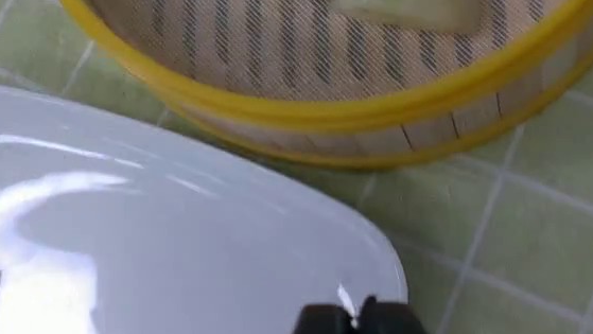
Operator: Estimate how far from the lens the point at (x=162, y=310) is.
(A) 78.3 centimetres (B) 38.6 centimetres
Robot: B
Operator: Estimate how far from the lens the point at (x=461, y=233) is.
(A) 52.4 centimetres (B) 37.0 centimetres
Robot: B
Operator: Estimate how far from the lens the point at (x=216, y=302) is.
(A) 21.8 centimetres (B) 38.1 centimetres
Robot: B
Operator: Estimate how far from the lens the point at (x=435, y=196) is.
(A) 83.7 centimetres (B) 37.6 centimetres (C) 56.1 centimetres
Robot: B
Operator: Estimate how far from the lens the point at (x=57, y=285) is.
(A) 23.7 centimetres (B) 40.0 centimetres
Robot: B
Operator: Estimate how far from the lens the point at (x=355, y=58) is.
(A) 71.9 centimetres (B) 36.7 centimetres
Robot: B
